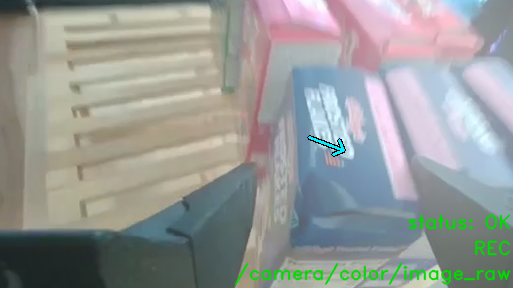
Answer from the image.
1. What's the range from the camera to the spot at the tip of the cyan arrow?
The depth is 10.6 centimeters.
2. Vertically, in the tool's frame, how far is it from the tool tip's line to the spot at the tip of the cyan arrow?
Approximately 0.7 centimeters up.
